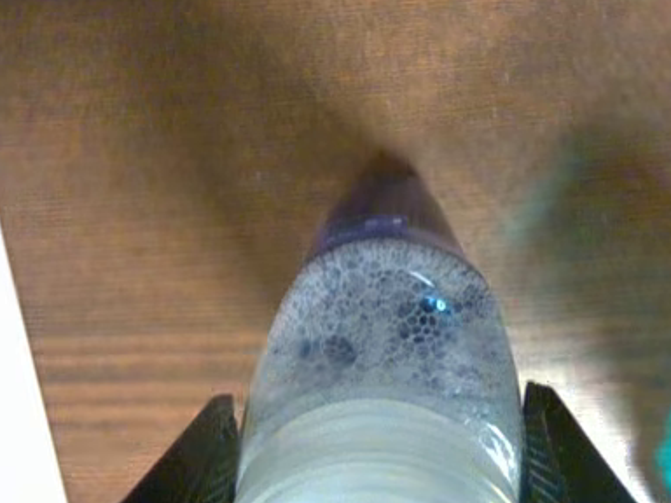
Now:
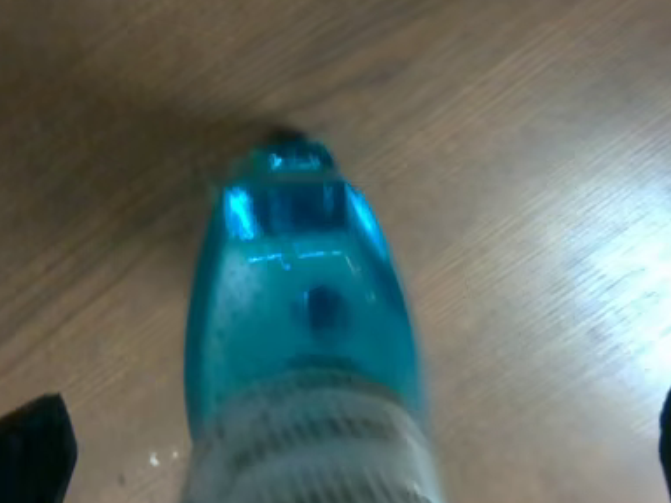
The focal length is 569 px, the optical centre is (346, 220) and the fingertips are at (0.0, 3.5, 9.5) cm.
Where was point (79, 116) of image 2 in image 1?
[647, 234]
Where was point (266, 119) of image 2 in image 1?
out of view
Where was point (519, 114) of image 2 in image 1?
out of view
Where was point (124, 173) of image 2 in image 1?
[642, 304]
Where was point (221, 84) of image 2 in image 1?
out of view
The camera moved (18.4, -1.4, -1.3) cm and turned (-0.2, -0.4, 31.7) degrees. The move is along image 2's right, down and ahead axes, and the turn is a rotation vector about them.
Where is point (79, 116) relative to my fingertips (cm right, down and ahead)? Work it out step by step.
Same point in image 1: (647, 234)
Lens distortion: small
Corrected for the turn = (647, 234) rotated by (0.2, 0.4, -31.7) degrees = (614, 70)
Parallax in x = 614 - 79 = 535 px
Pixels from centre = 614 - 346 = 268 px
Depth = (focal length * move right - pixels from centre * move ahead) / parallax = (569 * 18.4 - 268 * (-1.3)) / 535 = (10469.6 - (-348.4)) / 535 = 10818 / 535 = 20.2 cm
Right of the camera = (x - centre x) * depth / focal length = (79 - 346) * 20.2 / 569 = -9.5 cm
Down from the camera = (y - centre y) * depth / focal length = (116 - 220) * 20.2 / 569 = -3.7 cm
From the fingertips = (right, down, depth) - fingertips = (-9.5, -3.7, 20.2) - (0.0, 3.5, 9.5) = (-9.5, -7.2, 10.7) cm
Between the fingers? no
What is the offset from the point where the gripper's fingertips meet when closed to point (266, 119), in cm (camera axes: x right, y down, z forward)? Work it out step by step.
Same point in image 1: out of view, so can't triangulate
Depth ~ 20.5 cm
Right of the camera = (x - centre x) * depth / focal length = (266 - 346) * 20.5 / 569 = -2.9 cm
Down from the camera = (y - centre y) * depth / focal length = (119 - 220) * 20.5 / 569 = -3.6 cm
From the fingertips = (right, down, depth) - fingertips = (-2.9, -3.6, 20.5) - (0.0, 3.5, 9.5) = (-2.9, -7.1, 11.0) cm
Between the fingers? no
